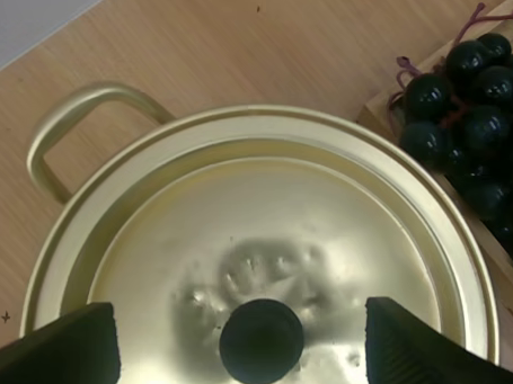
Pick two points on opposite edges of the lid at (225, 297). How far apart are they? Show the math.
Physical size ≈ 16.9 cm
Edge pixels: (27, 297), (493, 297)
Apparent size = 493 − 27 = 466 px
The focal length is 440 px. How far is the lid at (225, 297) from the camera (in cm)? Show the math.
Distance from the camera = focal length × physical size ÷ apparent size = 440 × 16.9 ÷ 466 = 16.0 cm
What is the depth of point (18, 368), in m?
0.077
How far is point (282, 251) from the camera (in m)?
0.163
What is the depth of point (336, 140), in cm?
16.8
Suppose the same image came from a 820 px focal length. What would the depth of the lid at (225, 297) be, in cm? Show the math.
Distance from the camera = focal length × physical size ÷ apparent size = 820 × 16.9 ÷ 466 = 29.7 cm
